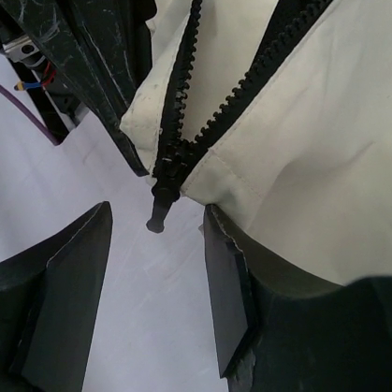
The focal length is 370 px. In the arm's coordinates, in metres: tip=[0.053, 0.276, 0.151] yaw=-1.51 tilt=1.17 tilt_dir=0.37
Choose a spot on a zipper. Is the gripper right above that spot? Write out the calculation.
Zipper: at (189, 46)
Where the gripper would land: (157, 213)
Error right in the picture ≈ 0.024 m
Error up in the picture ≈ 0.061 m
Picture right, in the arm's axes = (cos(yaw), sin(yaw)) = (cos(-1.51), sin(-1.51)) = (0.061, -0.998)
Picture up, in the arm's axes = (-sin(yaw), cos(yaw)) = (0.998, 0.061)
Move = error right × picture right + error up × picture up = 0.024 × (0.061, -0.998) + 0.061 × (0.998, 0.061) = (0.062, -0.020) m
Target = tip + move = (0.053, 0.276) + (0.062, -0.020) = (0.115, 0.256) m
Length of the move = √(0.062² + (-0.020)²) = 0.065 m
Lined up (within 0.02 m)? 0.065 ≥ 0.02, so no
